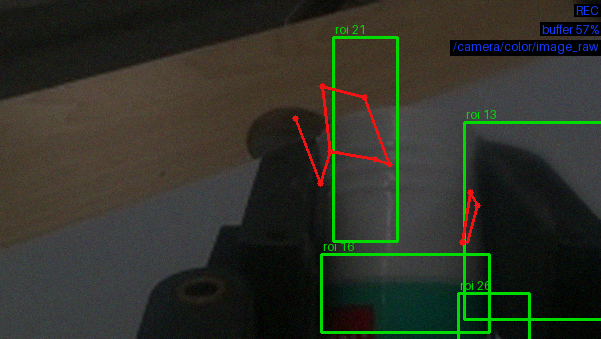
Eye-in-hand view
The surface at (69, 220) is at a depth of 11 inches.
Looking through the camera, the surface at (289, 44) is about 14 inches away.
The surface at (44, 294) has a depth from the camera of 9 inches.
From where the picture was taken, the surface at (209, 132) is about 12 inches away.
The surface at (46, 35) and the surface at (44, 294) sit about 50 inches from each other.
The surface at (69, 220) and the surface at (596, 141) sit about 10 inches from each other.
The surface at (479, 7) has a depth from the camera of 16 inches.
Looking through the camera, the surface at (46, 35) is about 54 inches away.
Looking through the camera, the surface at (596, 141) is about 12 inches away.
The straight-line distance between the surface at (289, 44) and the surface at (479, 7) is 6 inches.
